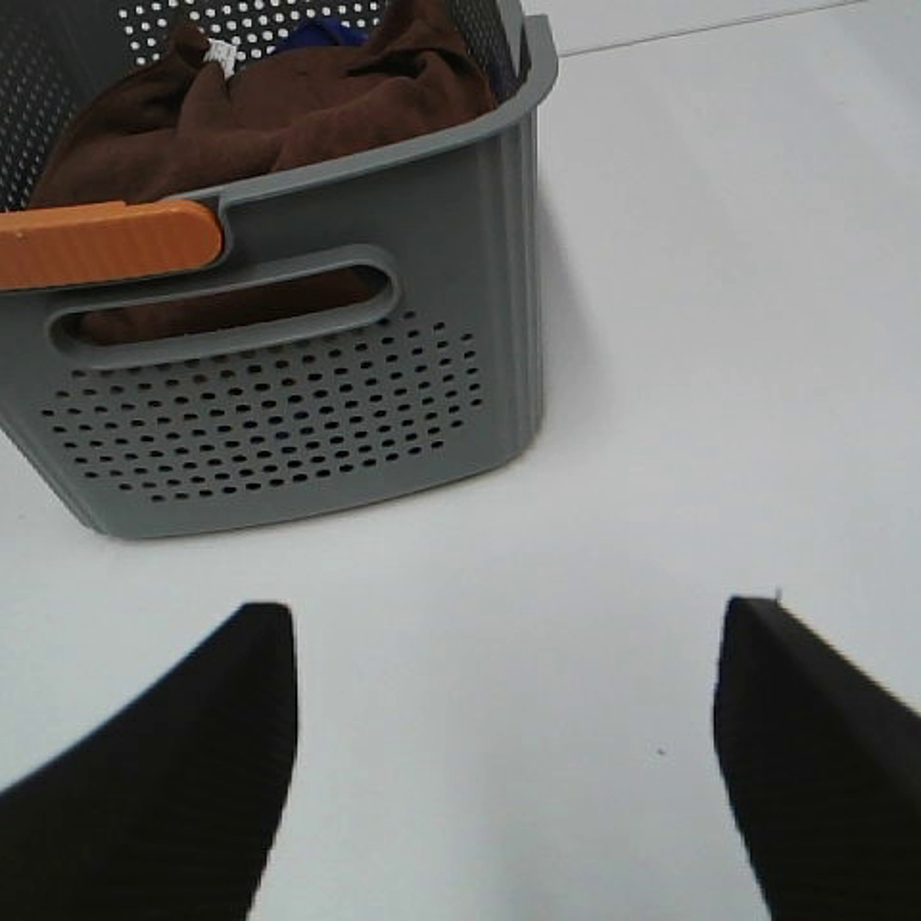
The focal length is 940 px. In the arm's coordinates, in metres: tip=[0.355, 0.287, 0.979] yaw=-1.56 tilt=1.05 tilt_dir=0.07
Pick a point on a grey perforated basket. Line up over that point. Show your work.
Grey perforated basket: at (296, 411)
Spot straight below the gripper: below the image
Error right in the image ≈ -0.097 m
Error up in the image ≈ 0.195 m
Image right, in the arm's axes = (cos(yaw), sin(yaw)) = (cos(-1.56), sin(-1.56)) = (0.011, -1.000)
Image up, in the arm's axes = (-sin(yaw), cos(yaw)) = (1.000, 0.011)
Move = error right * image right + error up * image up = -0.097 * (0.011, -1.000) + 0.195 * (1.000, 0.011) = (0.194, 0.099) m
Target = tip + move = (0.355, 0.287) + (0.194, 0.099) = (0.549, 0.386) m
Distance to move = sqrt(0.194^2 + 0.099^2) = 0.218 m
Lined up to begin with (within 0.02 m)? 0.218 >= 0.02, so no
